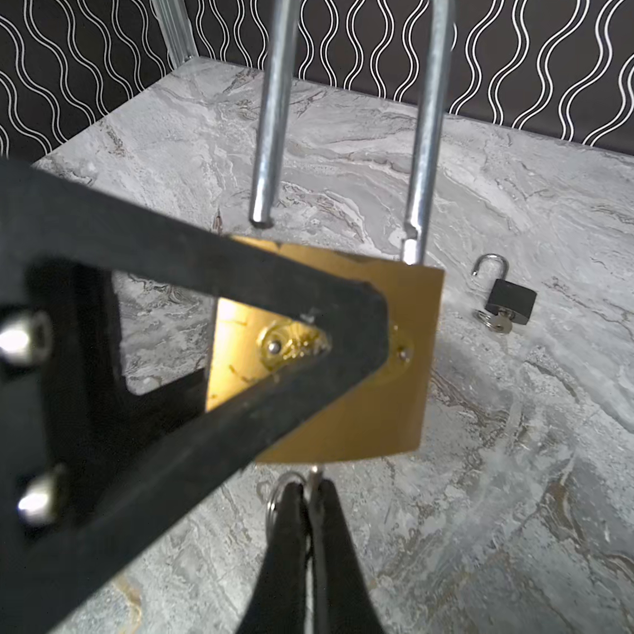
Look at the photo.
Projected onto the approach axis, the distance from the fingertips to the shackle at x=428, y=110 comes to 3 centimetres.
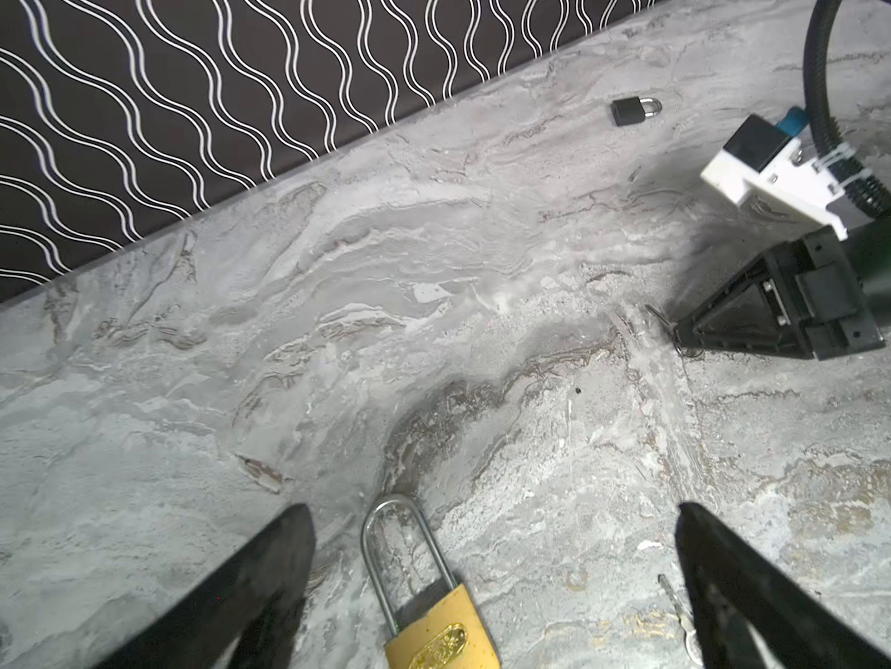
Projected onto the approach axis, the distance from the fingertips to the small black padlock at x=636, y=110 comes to 40 centimetres.
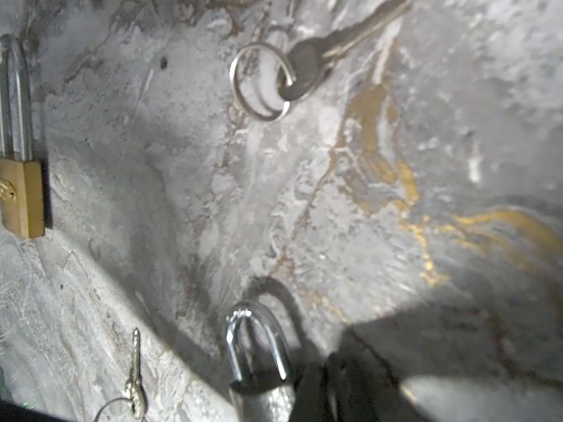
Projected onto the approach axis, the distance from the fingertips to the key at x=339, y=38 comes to 3 centimetres.
